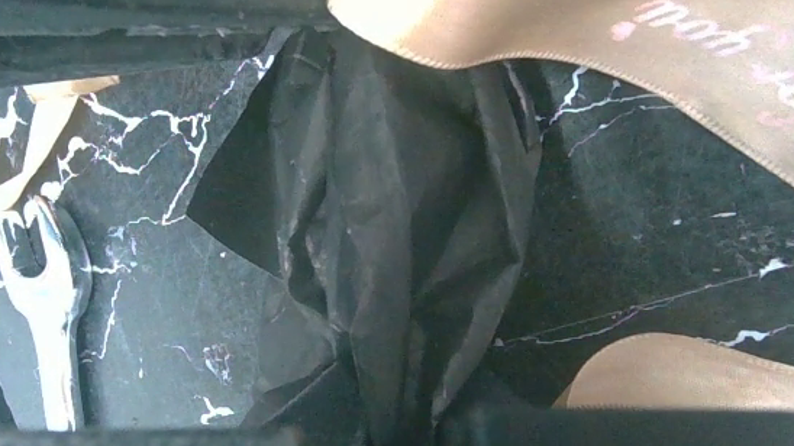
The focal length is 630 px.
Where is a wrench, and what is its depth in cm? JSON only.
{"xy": [49, 296], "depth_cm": 22.6}
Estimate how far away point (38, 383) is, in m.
0.257
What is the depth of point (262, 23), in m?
0.083
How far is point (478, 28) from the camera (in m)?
0.092
